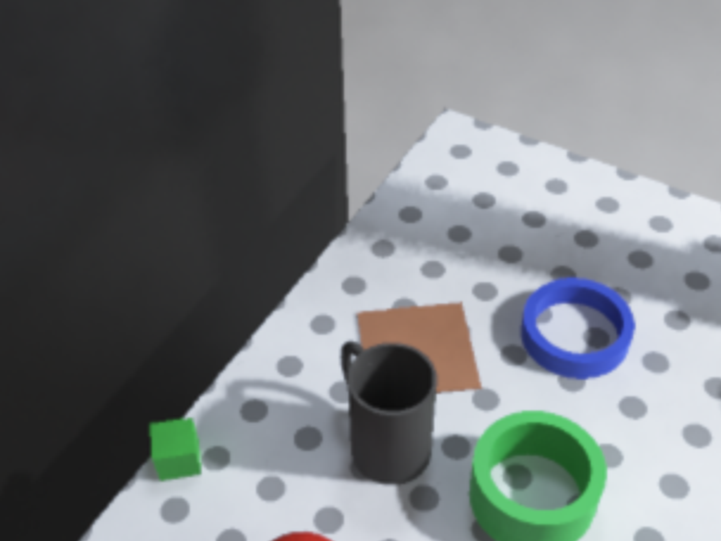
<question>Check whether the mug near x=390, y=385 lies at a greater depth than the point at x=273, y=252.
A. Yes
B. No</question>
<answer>B</answer>
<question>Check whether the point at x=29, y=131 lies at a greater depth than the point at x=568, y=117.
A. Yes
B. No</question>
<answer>B</answer>
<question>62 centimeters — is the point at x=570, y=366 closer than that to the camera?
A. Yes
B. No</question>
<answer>B</answer>
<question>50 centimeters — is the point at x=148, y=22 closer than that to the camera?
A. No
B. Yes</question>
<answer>A</answer>
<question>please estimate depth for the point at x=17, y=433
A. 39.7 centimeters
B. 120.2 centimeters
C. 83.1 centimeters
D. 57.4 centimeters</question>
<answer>C</answer>
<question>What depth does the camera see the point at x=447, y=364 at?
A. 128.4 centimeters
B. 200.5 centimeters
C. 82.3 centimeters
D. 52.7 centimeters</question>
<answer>C</answer>
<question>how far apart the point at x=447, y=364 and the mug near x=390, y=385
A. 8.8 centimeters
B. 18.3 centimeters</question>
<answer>A</answer>
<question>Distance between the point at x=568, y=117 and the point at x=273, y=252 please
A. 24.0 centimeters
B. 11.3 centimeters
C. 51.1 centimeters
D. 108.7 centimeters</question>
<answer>D</answer>
